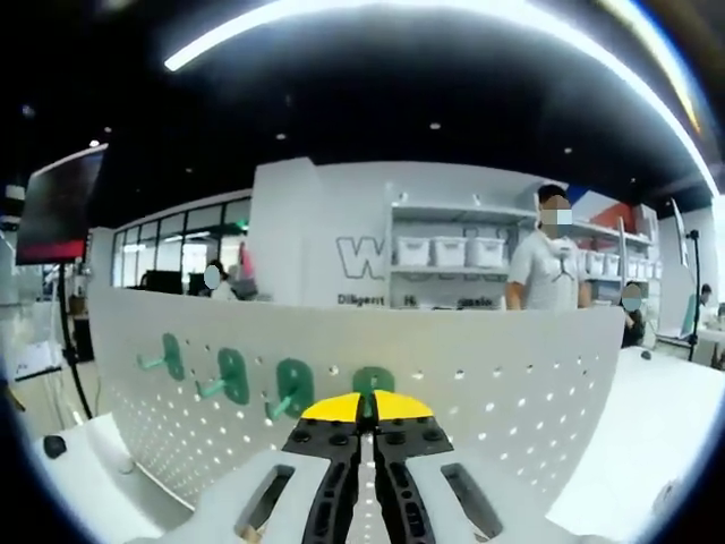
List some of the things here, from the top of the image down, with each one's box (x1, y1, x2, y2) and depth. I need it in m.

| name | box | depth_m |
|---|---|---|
| metal shelf | [392, 203, 651, 247] | 2.094 |
| white storage bin | [468, 237, 505, 267] | 1.880 |
| white storage bin | [398, 237, 430, 266] | 2.009 |
| white storage bin | [433, 237, 467, 267] | 1.980 |
| green plastic hook | [353, 367, 395, 417] | 0.137 |

